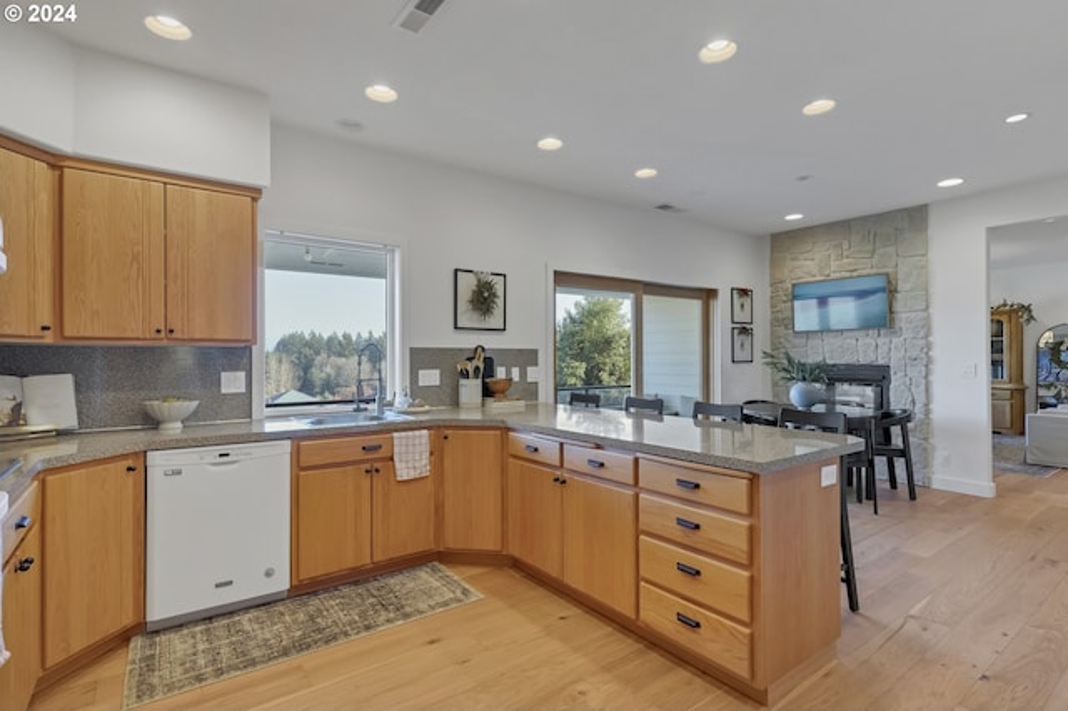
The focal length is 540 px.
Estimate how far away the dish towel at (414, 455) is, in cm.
318.2
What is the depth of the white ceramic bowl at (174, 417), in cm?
279.1
